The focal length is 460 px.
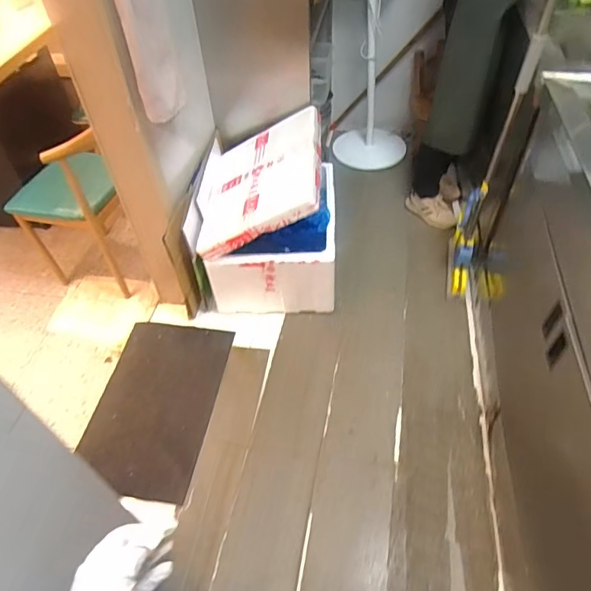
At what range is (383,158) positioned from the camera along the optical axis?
7.976ft

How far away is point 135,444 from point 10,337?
2.310ft

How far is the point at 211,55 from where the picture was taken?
1.867 meters

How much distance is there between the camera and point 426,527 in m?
1.263

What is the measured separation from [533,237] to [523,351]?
1.155 feet

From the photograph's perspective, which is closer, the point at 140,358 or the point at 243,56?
the point at 140,358

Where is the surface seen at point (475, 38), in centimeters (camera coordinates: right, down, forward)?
(62.4, -89.1, 160.7)

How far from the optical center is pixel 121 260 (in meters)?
1.997

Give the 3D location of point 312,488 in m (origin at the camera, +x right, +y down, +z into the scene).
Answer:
(0.049, 0.556, 1.335)

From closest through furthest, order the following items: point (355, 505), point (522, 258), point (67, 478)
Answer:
point (67, 478), point (355, 505), point (522, 258)

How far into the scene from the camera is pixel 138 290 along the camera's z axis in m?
1.856

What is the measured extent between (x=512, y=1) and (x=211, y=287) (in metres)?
1.408

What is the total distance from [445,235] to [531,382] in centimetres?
89.3

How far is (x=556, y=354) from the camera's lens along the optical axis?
3.231 ft

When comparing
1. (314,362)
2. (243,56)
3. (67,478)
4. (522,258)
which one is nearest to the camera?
(67,478)

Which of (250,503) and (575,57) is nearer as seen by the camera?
(250,503)

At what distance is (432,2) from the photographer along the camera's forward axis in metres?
2.062

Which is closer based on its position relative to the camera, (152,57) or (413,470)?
(152,57)

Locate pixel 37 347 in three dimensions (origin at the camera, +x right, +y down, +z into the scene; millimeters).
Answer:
(-957, 194, 1722)

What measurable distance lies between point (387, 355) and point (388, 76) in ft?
4.728

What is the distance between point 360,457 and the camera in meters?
1.397

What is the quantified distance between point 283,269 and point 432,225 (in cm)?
84.9

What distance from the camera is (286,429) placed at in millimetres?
1444
